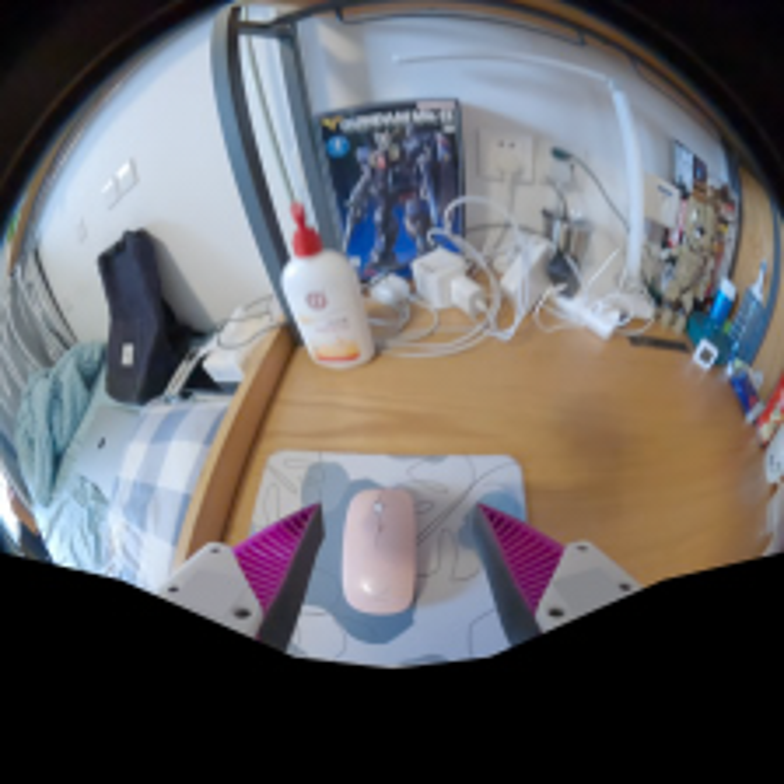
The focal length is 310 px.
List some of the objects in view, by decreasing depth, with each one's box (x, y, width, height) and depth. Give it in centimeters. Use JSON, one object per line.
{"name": "white power adapter", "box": [413, 248, 53, 60], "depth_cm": 40.1}
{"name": "white power adapter", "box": [452, 276, 34, 42], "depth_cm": 38.9}
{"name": "white wall socket", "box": [480, 130, 56, 52], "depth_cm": 34.1}
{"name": "white power adapter", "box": [500, 234, 56, 81], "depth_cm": 34.0}
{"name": "white power strip", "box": [553, 298, 70, 42], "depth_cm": 33.9}
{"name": "Gundam model box", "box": [315, 98, 151, 182], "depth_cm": 33.7}
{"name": "white lotion bottle", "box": [280, 203, 94, 165], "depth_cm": 28.7}
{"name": "pink computer mouse", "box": [343, 490, 73, 126], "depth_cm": 21.2}
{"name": "mouse pad", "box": [252, 452, 273, 213], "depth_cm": 19.5}

